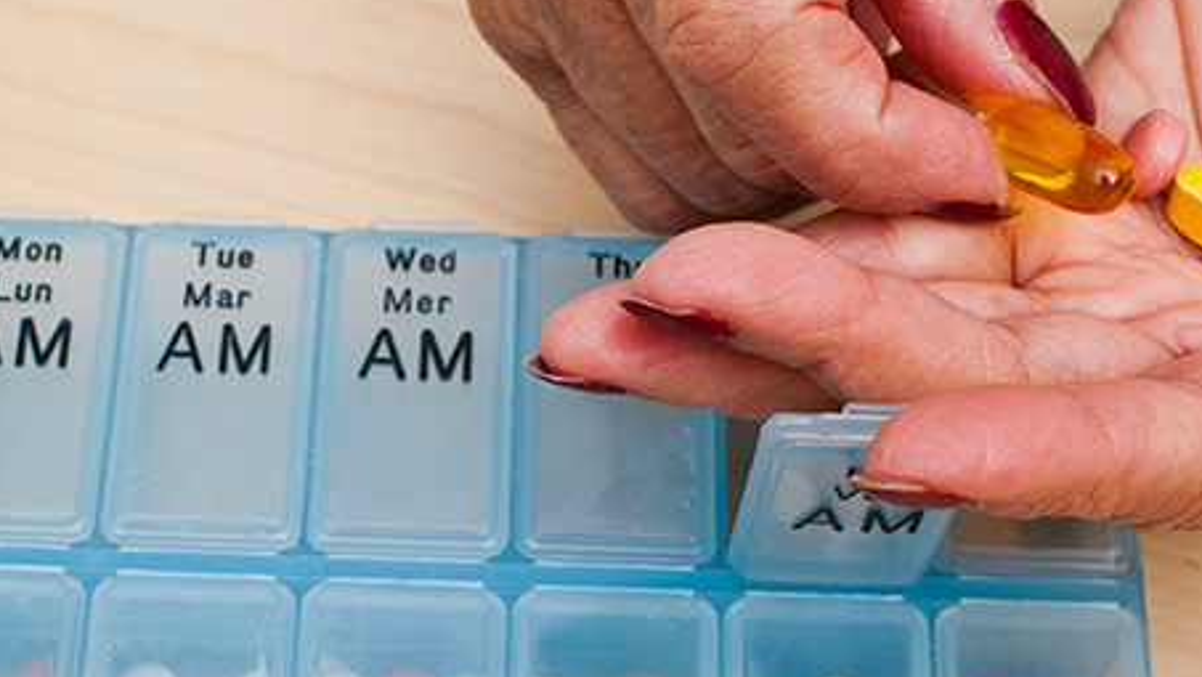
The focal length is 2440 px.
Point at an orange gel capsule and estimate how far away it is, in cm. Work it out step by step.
Pixel: (1057, 155)
Edge pixels: (969, 96), (1129, 197)
Apparent size = √((1129 − 969)² + (197 − 96)²) = 189 px
Real size ≈ 2.4 cm
Depth = focal length × real size / apparent size = 2440 × 2.4 / 189 = 31.0 cm
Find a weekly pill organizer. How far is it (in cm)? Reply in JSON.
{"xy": [354, 665], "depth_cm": 30.0}
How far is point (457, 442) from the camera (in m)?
0.314
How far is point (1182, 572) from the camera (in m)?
0.322
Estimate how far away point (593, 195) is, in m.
0.351
